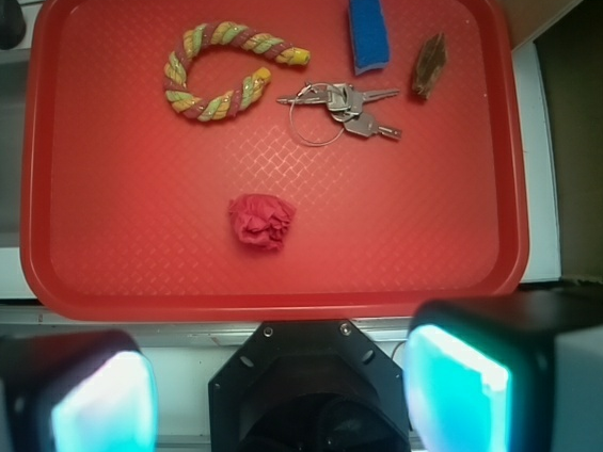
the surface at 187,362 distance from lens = 11 in
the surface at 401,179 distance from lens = 12 in
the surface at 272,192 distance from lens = 11 in
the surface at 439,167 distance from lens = 12 in
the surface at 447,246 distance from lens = 12 in
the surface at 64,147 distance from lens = 11 in
